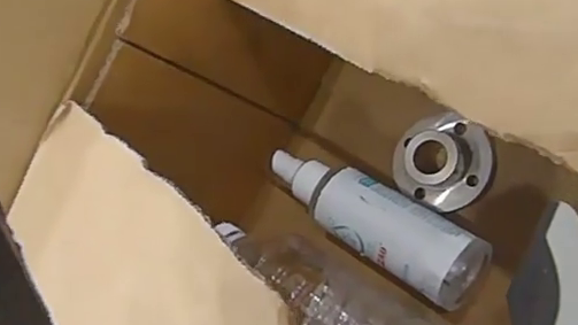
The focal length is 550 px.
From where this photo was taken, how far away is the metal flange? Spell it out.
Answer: thirty-one centimetres
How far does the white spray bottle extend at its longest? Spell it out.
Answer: fourteen centimetres
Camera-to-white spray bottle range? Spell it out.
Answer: twenty-nine centimetres
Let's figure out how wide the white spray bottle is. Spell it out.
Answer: four centimetres
